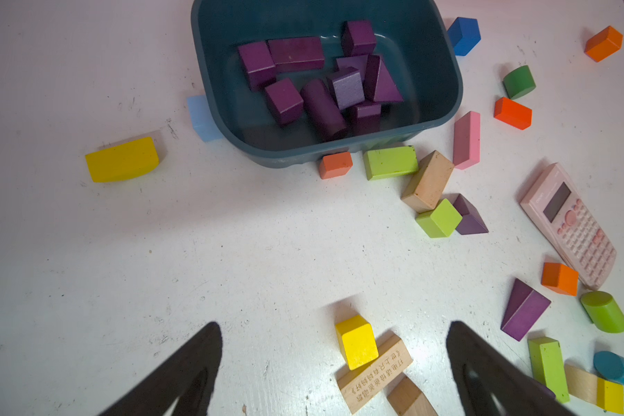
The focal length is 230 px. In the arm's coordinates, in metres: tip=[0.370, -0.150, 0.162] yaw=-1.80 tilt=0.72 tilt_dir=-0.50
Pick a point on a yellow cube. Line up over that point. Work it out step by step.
Yellow cube: pixel (357, 341)
Where the gripper would land: (300, 291)
Gap right in the picture ≈ 0.049 m
Gap up in the picture ≈ -0.038 m
Picture right, in the arm's axes = (cos(yaw), sin(yaw)) = (cos(-1.80), sin(-1.80)) = (-0.227, -0.974)
Picture up, in the arm's axes = (-sin(yaw), cos(yaw)) = (0.974, -0.227)
Move = gap right * picture right + gap up * picture up = 0.049 * (-0.227, -0.974) + (-0.038) * (0.974, -0.227) = (-0.048, -0.039) m
Goal = tip + move = (0.370, -0.150) + (-0.048, -0.039) = (0.322, -0.189) m
Distance to move = sqrt((-0.048)^2 + (-0.039)^2) = 0.062 m
Lined up already (within 0.02 m)? 0.062 >= 0.02, so no
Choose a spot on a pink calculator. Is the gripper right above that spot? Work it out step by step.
Pink calculator: pixel (553, 205)
Where the gripper would land: (300, 291)
Gap right in the picture ≈ 0.320 m
Gap up in the picture ≈ 0.093 m
Picture right, in the arm's axes = (cos(yaw), sin(yaw)) = (cos(-1.80), sin(-1.80)) = (-0.227, -0.974)
Picture up, in the arm's axes = (-sin(yaw), cos(yaw)) = (0.974, -0.227)
Move = gap right * picture right + gap up * picture up = 0.320 * (-0.227, -0.974) + 0.093 * (0.974, -0.227) = (0.018, -0.333) m
Goal = tip + move = (0.370, -0.150) + (0.018, -0.333) = (0.388, -0.483) m
Distance to move = sqrt(0.018^2 + (-0.333)^2) = 0.333 m
Lined up (within 0.02 m)? 0.333 >= 0.02, so no
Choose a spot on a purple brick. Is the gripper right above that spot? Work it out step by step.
Purple brick: pixel (260, 68)
Where the gripper would land: (300, 291)
Gap right in the picture ≈ -0.050 m
Gap up in the picture ≈ 0.202 m
Picture right, in the arm's axes = (cos(yaw), sin(yaw)) = (cos(-1.80), sin(-1.80)) = (-0.227, -0.974)
Picture up, in the arm's axes = (-sin(yaw), cos(yaw)) = (0.974, -0.227)
Move = gap right * picture right + gap up * picture up = -0.050 * (-0.227, -0.974) + 0.202 * (0.974, -0.227) = (0.208, 0.003) m
Goal = tip + move = (0.370, -0.150) + (0.208, 0.003) = (0.578, -0.147) m
Distance to move = sqrt(0.208^2 + 0.003^2) = 0.208 m
Lined up (within 0.02 m)? 0.208 >= 0.02, so no
